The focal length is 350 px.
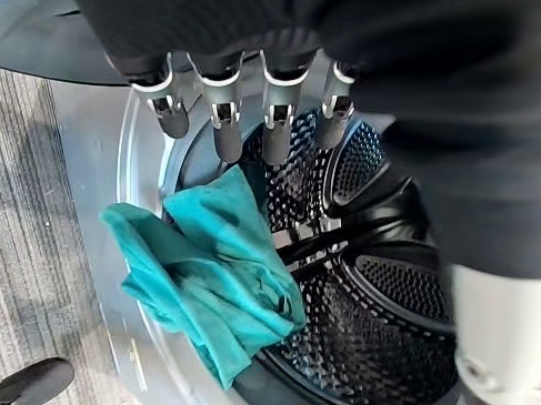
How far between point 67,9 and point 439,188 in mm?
217

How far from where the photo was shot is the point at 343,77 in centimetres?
10.9

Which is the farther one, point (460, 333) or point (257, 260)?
point (257, 260)

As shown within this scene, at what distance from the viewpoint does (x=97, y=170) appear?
0.418 m

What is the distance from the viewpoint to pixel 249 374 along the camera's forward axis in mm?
326

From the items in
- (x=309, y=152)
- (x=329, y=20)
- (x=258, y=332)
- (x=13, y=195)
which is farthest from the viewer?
(x=309, y=152)

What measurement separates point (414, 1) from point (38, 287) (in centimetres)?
57.8

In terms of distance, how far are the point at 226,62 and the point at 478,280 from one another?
97 millimetres

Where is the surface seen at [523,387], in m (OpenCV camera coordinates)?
(0.056, 0.041, 0.076)

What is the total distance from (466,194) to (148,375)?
48.9cm

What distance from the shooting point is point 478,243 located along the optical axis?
0.064 meters

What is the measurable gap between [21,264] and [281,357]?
389mm

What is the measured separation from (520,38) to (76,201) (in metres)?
0.538

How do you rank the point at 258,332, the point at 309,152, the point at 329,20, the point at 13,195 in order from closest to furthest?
the point at 329,20
the point at 258,332
the point at 13,195
the point at 309,152

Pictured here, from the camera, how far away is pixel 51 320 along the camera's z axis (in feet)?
1.611

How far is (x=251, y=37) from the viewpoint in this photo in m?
0.074

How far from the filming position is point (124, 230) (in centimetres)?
30.9

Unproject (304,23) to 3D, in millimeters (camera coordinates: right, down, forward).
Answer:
(6, -32, 66)

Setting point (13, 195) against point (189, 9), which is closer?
point (189, 9)

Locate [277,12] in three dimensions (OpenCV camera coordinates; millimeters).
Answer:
(1, -34, 66)

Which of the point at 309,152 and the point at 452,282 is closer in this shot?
the point at 452,282

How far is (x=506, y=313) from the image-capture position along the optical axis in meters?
0.068

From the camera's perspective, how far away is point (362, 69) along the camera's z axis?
0.211 ft
